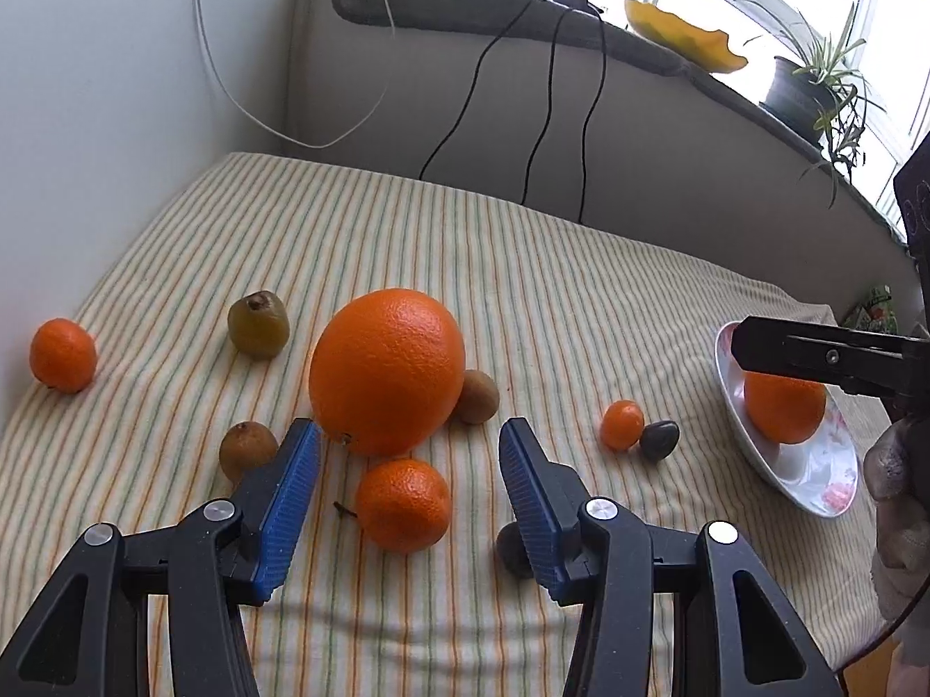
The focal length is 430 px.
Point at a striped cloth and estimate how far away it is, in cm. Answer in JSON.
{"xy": [420, 657], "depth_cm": 12.3}
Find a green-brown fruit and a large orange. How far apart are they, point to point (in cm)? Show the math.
Green-brown fruit: at (258, 317), depth ≈ 19.9 cm
Large orange: at (389, 358), depth ≈ 15.5 cm
Difference in the image plane ≈ 6.8 cm
Depth difference = 19.9 - 15.5 = 4.4 cm
Straight-line distance = √(difference in the image plane² + depth difference²) = √(6.8² + 4.4²) = 8.1 cm
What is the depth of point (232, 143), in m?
0.370
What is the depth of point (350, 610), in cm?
13.2
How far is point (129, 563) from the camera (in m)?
0.060
